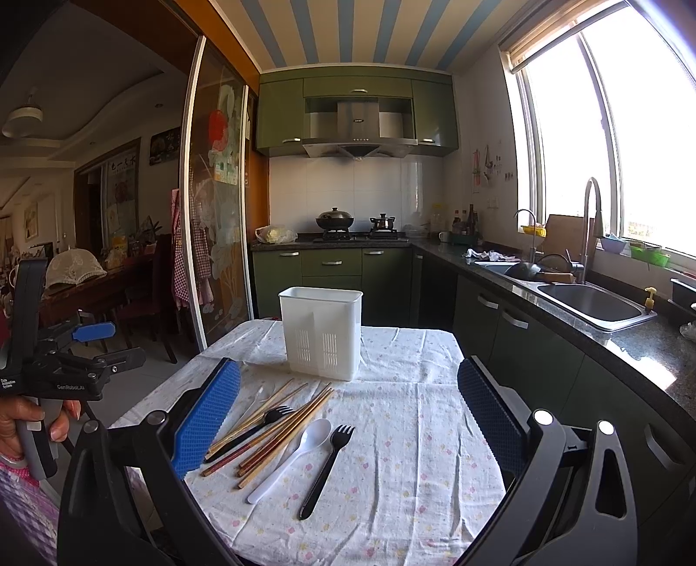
* **the surface at column 493, row 142 or the surface at column 246, row 432 in front:** the surface at column 246, row 432
* **the white flowered cloth near column 413, row 436 depth from viewpoint:** 13.1in
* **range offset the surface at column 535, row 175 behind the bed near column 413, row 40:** no bed visible
* **white spoon position in the image:** column 292, row 459
